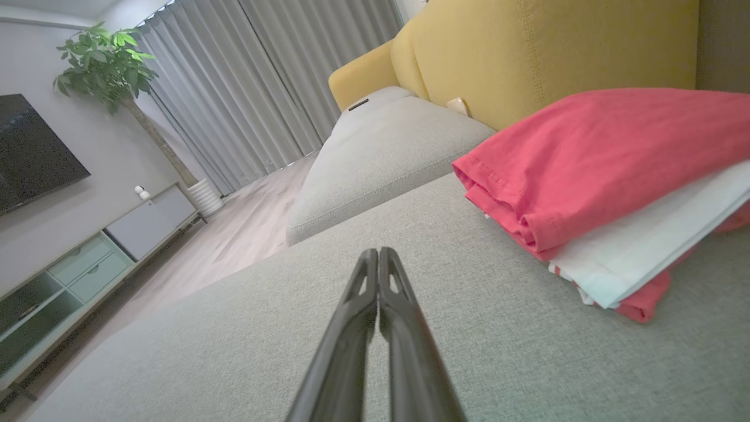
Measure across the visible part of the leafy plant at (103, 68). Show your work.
Physical size ≈ 77.3 cm
Edge pixels: (62, 93), (137, 48)
Apparent size = √((137 − 62)² + (93 − 48)²) = 87 px
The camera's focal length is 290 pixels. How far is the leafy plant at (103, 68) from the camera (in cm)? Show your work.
Depth = focal length × physical size / apparent size = 290 × 77.3 / 87 = 257.7 cm
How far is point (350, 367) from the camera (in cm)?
6.5
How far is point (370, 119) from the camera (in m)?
1.214
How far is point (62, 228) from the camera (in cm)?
200.8
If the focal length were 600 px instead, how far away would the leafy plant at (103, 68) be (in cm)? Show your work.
Depth = focal length × physical size / apparent size = 600 × 77.3 / 87 = 533.1 cm
